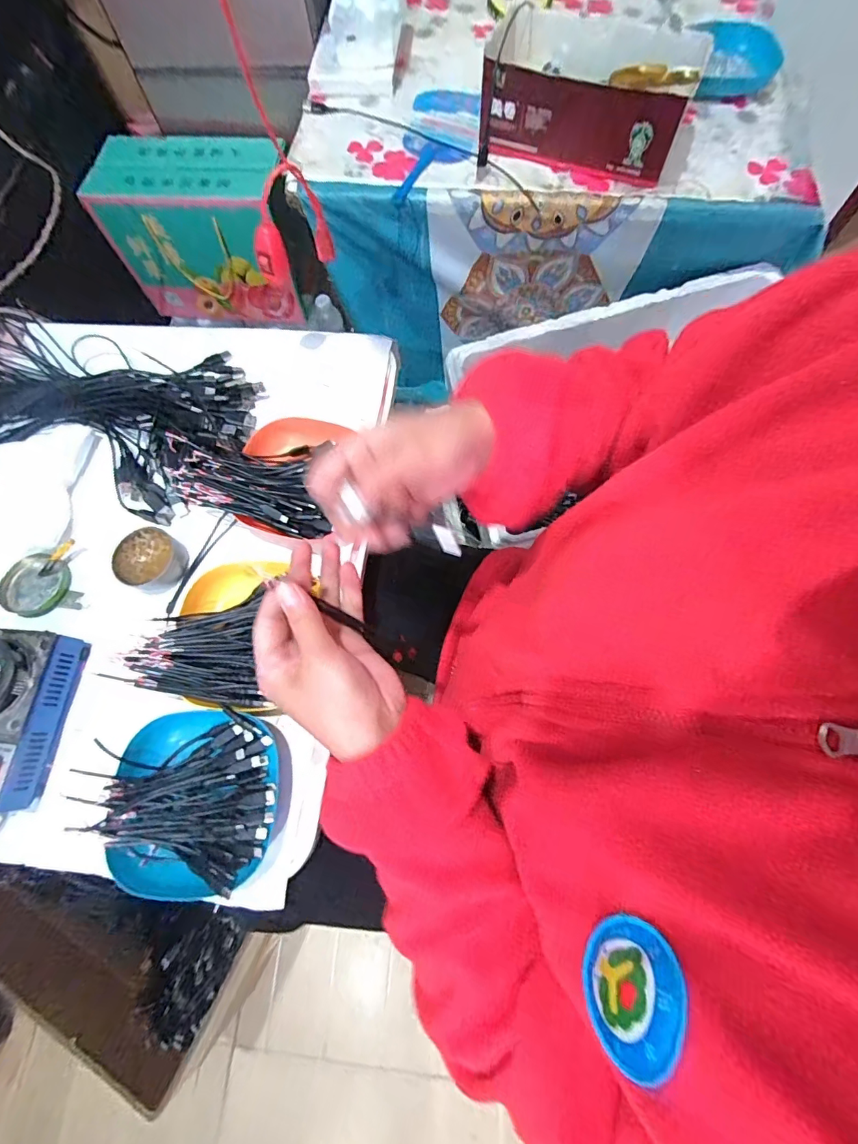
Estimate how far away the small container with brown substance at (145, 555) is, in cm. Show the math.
Edge pixels: (111, 559), (188, 559)
Real span ≈ 7.9 cm
Span in the image = 188 - 111 = 77 px
Focal length ≈ 450 px
Distance from the camera = focal length · real span / span in the image = 450 · 7.9 / 77 = 46.2 cm
